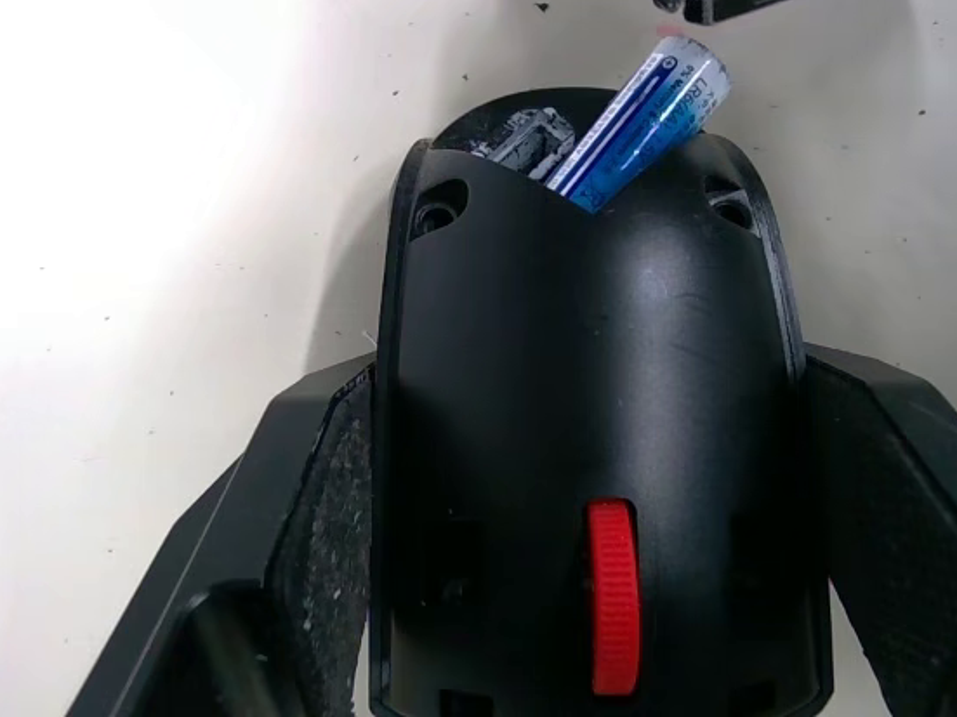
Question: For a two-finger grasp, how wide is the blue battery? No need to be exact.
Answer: 1 cm, roughly.

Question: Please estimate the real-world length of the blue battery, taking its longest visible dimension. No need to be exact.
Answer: It's about 3 cm long.

